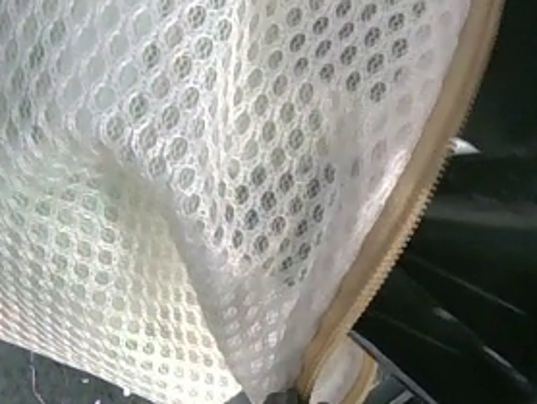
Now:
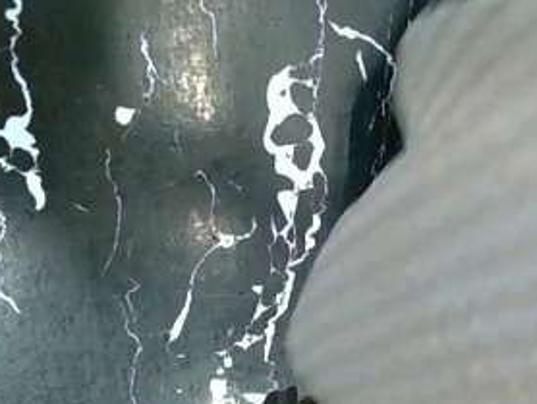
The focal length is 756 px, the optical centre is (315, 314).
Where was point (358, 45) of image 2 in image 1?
hidden
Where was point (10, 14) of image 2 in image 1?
out of view
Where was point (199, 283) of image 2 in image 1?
hidden
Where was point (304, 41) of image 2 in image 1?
hidden
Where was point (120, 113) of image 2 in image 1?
out of view
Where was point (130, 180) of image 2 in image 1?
out of view
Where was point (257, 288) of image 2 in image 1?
hidden
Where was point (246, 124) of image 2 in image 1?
hidden
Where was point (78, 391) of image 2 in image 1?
out of view
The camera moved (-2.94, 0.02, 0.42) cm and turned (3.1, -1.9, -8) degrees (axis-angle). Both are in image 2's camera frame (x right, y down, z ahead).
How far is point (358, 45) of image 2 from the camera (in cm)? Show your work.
Match in image 1: hidden, so can't triangulate
Estimated depth ≈ 26.0 cm
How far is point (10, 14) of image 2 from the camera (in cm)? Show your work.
Match in image 1: out of view, so can't triangulate
Estimated depth ≈ 18.6 cm
